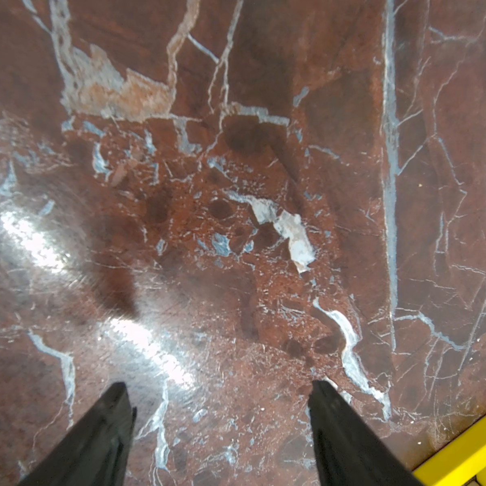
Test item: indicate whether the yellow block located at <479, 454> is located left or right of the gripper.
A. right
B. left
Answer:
A.
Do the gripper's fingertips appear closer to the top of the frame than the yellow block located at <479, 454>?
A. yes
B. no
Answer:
A.
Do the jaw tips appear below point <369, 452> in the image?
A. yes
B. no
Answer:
B.
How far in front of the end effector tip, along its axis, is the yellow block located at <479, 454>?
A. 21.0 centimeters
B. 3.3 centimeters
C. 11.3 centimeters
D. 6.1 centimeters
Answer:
D.
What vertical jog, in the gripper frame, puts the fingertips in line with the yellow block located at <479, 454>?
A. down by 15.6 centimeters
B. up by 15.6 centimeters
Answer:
A.
